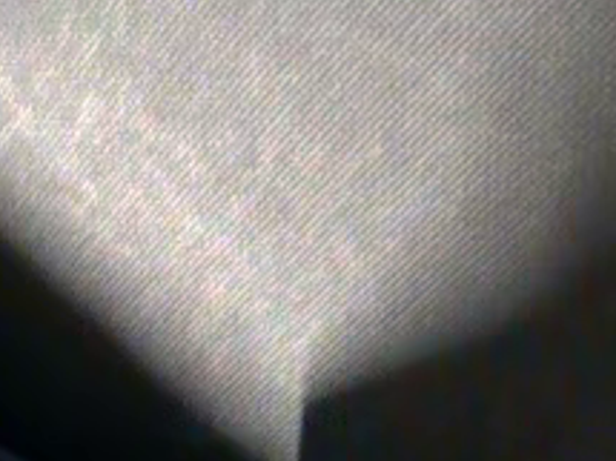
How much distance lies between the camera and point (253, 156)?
0.315ft

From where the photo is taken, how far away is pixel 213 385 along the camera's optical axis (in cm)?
10.6

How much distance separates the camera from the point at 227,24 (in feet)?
0.300

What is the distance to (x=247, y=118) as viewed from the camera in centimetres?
9.5

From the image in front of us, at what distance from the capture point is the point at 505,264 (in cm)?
9.7

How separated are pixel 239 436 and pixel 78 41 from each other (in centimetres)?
4.8

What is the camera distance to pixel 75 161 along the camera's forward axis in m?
0.098

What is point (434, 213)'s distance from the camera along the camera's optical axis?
9.6cm

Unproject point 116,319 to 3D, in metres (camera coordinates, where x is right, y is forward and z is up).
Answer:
(-0.022, 0.104, -0.010)

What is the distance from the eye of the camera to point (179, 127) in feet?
0.314

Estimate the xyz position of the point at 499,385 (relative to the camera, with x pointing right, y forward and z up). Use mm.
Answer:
(20, 102, -17)

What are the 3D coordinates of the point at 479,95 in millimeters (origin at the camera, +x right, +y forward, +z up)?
(17, 92, 13)

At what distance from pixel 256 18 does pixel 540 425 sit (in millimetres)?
53

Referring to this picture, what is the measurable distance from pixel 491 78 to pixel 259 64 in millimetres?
23

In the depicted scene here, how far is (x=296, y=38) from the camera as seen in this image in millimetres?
91

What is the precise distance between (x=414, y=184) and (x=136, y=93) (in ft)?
0.098

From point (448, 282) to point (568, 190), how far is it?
0.015 metres

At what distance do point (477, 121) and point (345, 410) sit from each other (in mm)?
35
